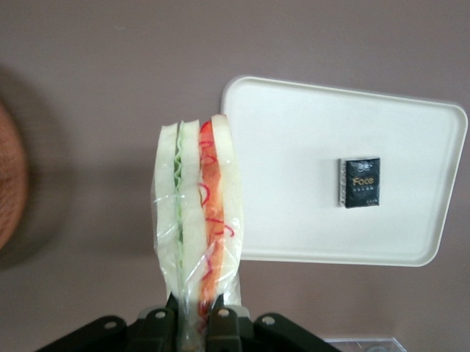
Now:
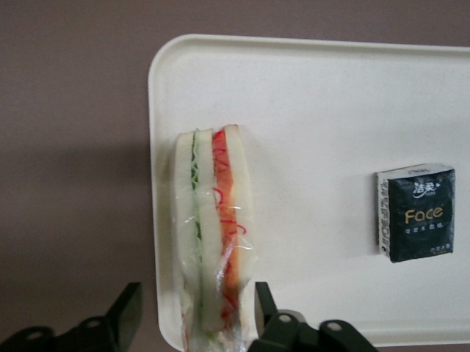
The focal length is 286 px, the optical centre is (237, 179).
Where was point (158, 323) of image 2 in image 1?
hidden
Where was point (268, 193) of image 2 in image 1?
[280, 165]
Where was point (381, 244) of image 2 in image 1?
[341, 199]
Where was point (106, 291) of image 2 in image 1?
hidden
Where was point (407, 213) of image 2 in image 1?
[354, 180]
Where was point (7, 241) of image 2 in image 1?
[131, 180]
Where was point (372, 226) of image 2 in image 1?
[336, 189]
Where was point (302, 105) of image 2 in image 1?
[302, 118]
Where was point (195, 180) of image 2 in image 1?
moved
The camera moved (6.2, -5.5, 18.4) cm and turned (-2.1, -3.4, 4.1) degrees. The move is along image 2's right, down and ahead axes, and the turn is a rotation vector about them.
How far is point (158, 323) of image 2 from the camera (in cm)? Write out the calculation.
Match in image 1: hidden, so can't triangulate
Estimated depth ≈ 25.4 cm
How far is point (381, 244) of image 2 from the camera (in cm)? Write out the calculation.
Match in image 1: (341, 199)
Lens distortion: small
Without the rotation = (341, 199) rotated by (2.1, 3.4, -4.1) degrees = (361, 181)
Disparity in y = 181 - 244 = -63 px
Pixels from centre = 181 - 179 = 2 px
Depth = (focal length × move down - pixels from centre × move ahead) / disparity = (286 × (-5.5) - 2 × 18.4) / (-63) = (-1573 - 36.8) / (-63) = -1609.8 / (-63) = 25.6 cm
